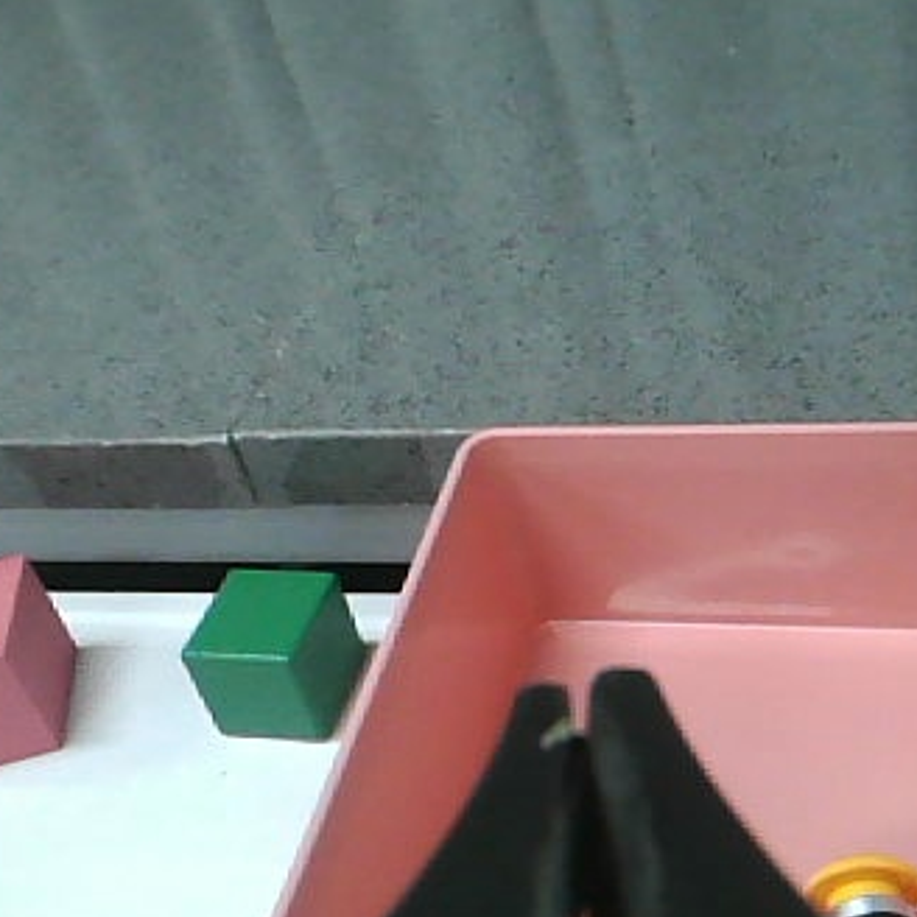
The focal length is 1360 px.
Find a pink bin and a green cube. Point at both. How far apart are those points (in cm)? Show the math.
Pink bin: at (893, 627), depth ≈ 53.2 cm
Green cube: at (278, 655), depth ≈ 52.1 cm
Offset across the image ≈ 23.6 cm
Depth offset = 53.2 - 52.1 = 1.1 cm
Distance = √(offset across the image² + depth offset²) = √(23.6² + 1.1²) = 23.6 cm
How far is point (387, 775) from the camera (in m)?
0.43
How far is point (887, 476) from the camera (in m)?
0.48
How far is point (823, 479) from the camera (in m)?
0.49
